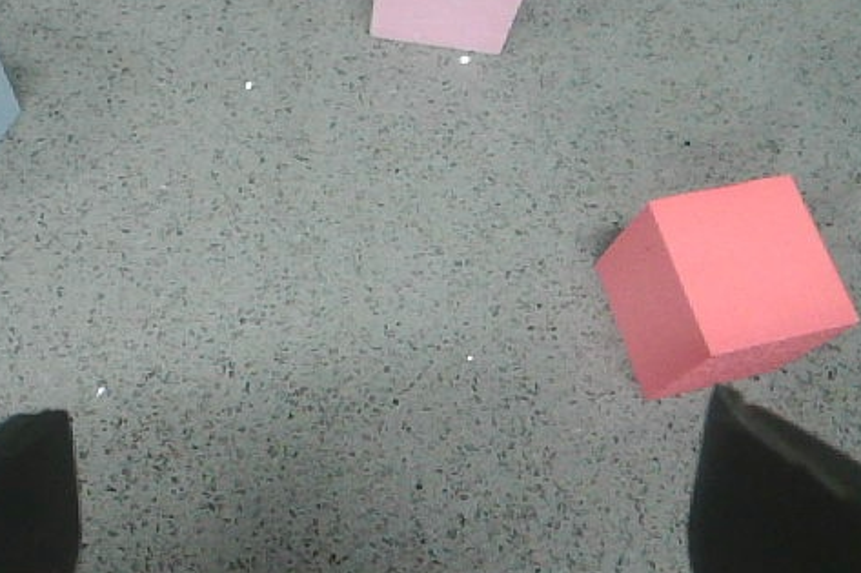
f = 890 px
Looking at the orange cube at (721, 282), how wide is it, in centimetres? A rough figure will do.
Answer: 8 cm
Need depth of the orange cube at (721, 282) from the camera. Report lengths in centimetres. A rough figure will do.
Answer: 32 cm
